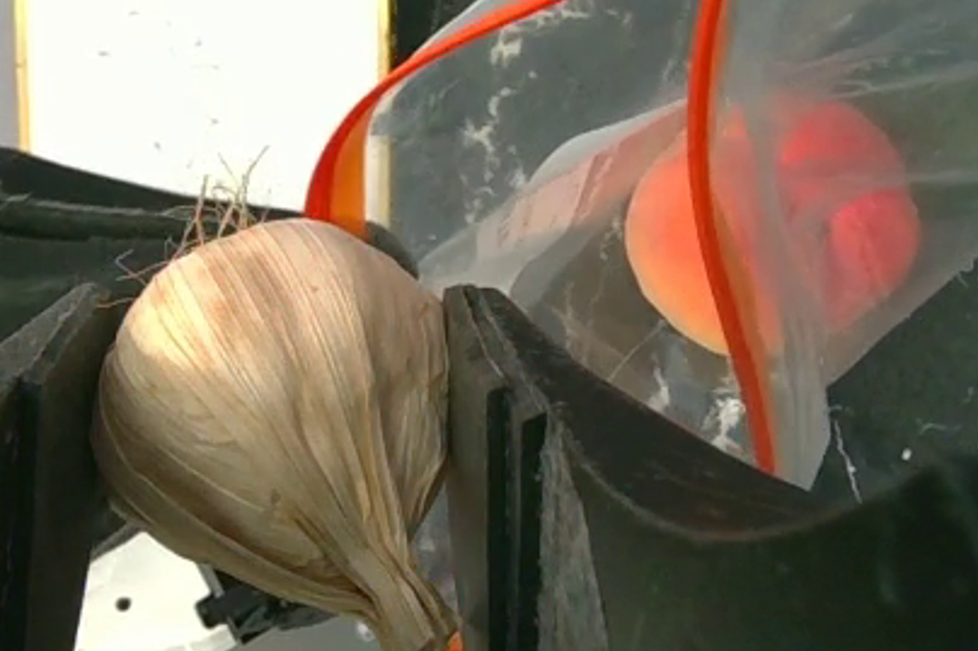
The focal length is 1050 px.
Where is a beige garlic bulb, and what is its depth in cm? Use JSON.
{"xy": [282, 417], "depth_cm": 11.8}
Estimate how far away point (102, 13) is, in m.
0.561
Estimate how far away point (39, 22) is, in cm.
56.9
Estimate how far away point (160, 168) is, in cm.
56.6
